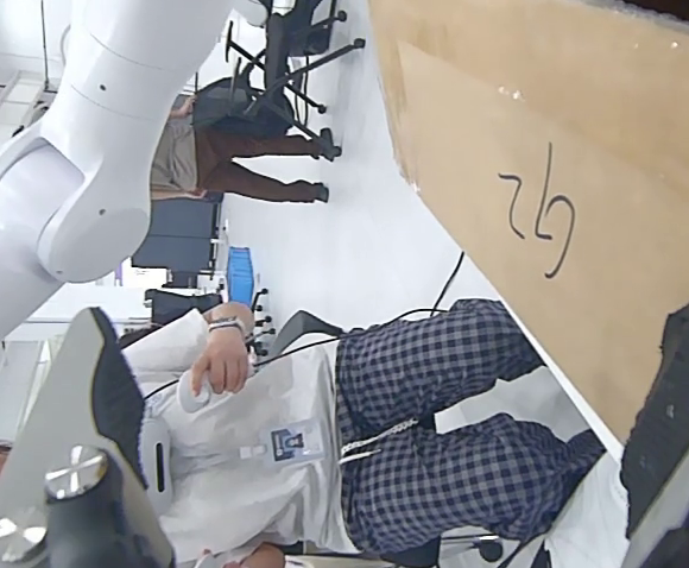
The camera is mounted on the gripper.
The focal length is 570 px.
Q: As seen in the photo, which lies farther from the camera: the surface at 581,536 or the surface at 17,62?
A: surface at 17,62
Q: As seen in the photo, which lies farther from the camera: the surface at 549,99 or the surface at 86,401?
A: surface at 549,99
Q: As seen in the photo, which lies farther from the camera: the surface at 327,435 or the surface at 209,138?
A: surface at 209,138
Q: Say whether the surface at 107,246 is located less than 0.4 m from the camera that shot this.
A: No
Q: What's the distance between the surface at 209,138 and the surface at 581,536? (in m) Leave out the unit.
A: 2.526
